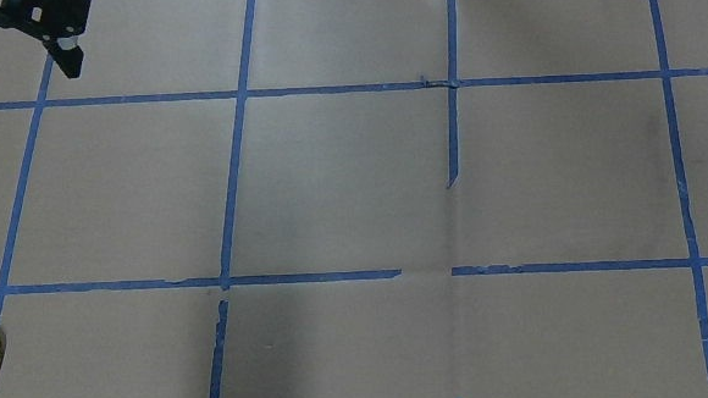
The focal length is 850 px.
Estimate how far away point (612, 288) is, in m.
0.865
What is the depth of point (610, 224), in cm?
89.8
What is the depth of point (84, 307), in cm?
89.4
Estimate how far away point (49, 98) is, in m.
1.002
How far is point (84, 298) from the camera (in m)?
0.897
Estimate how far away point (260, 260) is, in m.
0.904
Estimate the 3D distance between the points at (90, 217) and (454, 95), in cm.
42.8
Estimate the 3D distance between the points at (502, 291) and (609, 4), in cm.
40.0
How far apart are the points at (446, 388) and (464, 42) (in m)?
0.424
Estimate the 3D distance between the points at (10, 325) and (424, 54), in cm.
54.1
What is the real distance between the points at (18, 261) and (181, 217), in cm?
17.6
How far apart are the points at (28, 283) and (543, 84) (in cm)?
60.5
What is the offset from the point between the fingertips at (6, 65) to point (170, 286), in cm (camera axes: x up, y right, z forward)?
-14.6, 0.3, 33.6
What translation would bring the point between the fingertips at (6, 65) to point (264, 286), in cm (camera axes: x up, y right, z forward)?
-14.6, 10.3, 33.0
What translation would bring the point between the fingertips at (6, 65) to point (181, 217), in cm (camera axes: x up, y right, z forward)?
-7.1, 0.4, 37.0
